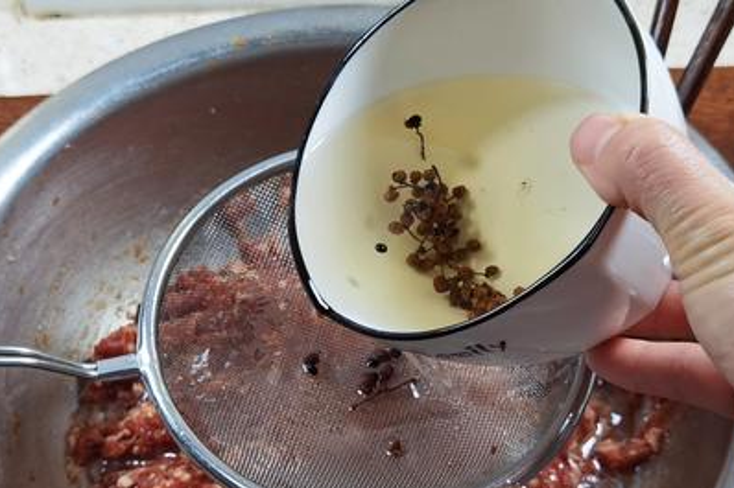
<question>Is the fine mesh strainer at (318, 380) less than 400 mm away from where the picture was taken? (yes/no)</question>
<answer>No.</answer>
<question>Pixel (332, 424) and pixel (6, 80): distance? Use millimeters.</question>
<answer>About 259 mm.</answer>
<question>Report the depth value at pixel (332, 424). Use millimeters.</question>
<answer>About 585 mm.</answer>
